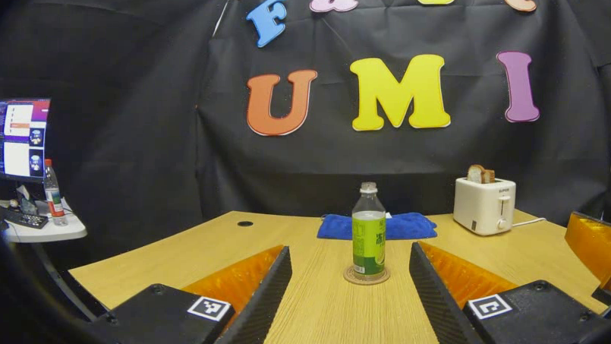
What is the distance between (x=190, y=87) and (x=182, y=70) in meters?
0.10

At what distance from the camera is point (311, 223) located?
75.8 cm

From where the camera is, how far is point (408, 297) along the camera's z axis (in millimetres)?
311

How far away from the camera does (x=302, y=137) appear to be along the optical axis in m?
0.84

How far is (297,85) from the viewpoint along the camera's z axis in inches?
33.91

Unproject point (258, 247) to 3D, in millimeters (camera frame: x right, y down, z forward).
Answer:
(-122, 213, 567)

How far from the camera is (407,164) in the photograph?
2.369 feet

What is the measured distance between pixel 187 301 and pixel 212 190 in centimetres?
97.6

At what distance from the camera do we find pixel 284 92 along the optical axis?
87.9cm

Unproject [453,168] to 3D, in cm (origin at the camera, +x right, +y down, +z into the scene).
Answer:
(47.4, -0.1, 67.0)

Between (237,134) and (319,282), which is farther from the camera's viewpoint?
(237,134)

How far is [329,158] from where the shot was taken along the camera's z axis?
80.9cm

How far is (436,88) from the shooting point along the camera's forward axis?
0.67 metres

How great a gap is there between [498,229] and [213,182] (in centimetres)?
102.6

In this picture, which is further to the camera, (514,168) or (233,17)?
(233,17)

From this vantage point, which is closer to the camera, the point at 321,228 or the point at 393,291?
the point at 393,291

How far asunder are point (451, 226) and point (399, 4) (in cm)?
97.6

